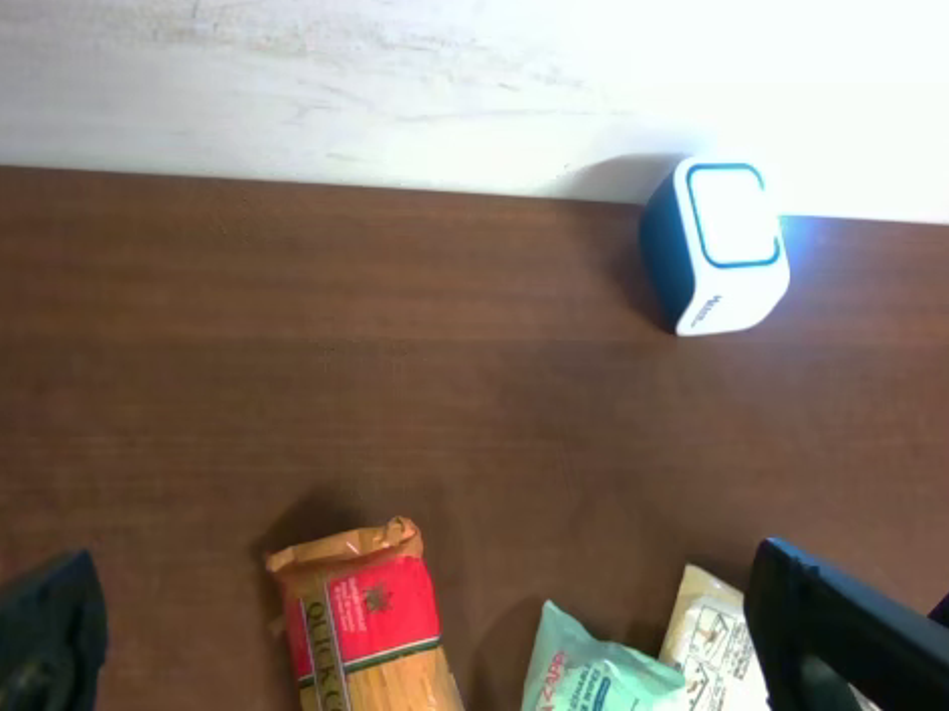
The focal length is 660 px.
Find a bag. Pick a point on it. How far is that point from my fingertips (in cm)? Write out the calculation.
Where the fingertips would meet: at (423, 582), depth: about 9.5 cm
Bag: at (361, 619), depth: about 33.8 cm
Forward = object depth - fingertip depth = 33.8 - 9.5 = 24.3 cm
Right of the fingertips: about -3.5 cm
Down from the fingertips: about 10.5 cm
Distance = sqrt(forward^2 + right^2 + down^2) = sqrt(24.3^2 + (-3.5)^2 + 10.5^2) = 26.7 cm
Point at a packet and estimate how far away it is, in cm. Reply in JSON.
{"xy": [591, 673], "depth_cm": 35.7}
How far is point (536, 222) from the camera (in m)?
0.572
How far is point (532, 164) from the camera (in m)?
0.556
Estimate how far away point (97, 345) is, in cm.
43.7
